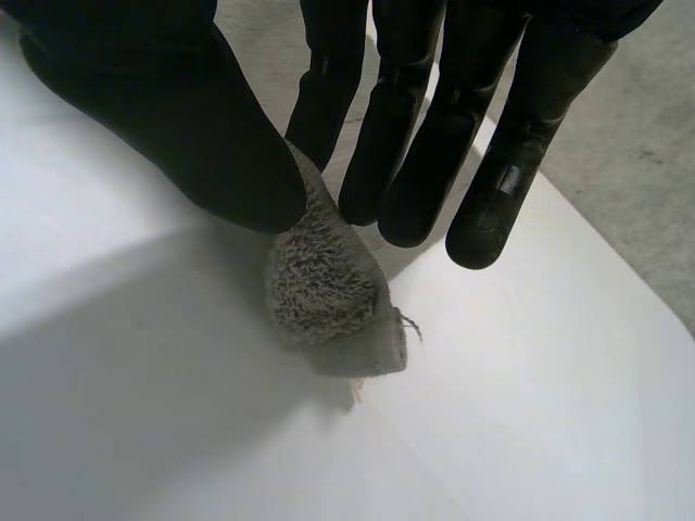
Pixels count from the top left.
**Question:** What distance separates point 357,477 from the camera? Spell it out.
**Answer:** seventeen centimetres

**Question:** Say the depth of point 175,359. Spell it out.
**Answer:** fifteen centimetres

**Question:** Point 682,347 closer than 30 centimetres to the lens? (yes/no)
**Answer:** no

